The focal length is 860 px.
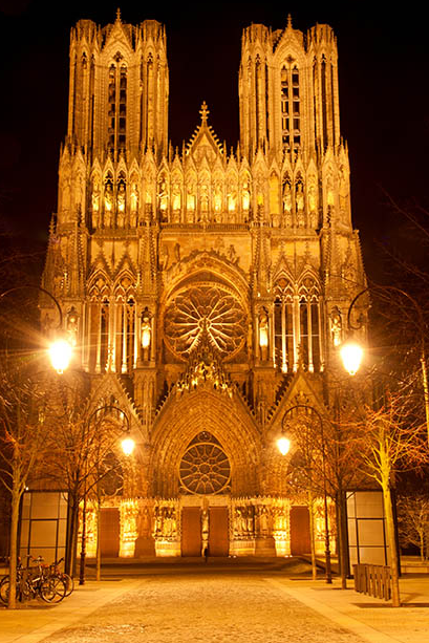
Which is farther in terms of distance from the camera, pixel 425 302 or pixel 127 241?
pixel 127 241

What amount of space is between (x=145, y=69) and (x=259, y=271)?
16.0 m

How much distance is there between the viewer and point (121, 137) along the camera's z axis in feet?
183

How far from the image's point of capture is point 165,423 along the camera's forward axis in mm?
47572

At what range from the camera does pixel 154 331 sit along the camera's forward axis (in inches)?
1957

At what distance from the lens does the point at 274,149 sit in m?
54.2

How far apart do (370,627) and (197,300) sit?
37446mm

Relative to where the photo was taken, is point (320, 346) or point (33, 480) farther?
point (320, 346)

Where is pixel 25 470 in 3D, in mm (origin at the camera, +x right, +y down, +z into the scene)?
(-4805, 3790, 21972)

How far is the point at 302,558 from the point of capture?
4391cm

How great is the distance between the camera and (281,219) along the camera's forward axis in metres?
52.8

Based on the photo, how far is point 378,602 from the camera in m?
21.0

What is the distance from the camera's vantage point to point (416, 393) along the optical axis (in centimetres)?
1934

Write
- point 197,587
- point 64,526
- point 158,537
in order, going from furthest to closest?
1. point 158,537
2. point 64,526
3. point 197,587

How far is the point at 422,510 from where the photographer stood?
56.5 metres

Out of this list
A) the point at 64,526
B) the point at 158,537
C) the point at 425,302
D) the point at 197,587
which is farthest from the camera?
the point at 158,537

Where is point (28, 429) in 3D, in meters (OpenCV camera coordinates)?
(-5.21, 3.03, 24.20)

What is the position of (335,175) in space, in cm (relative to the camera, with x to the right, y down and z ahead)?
(738, -892, 5278)

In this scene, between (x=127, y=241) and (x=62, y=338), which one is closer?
(x=62, y=338)

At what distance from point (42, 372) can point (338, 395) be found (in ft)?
45.8

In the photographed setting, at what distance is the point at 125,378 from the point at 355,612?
3263 cm

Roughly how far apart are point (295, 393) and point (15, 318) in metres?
24.6

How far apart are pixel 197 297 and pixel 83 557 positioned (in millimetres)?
25057
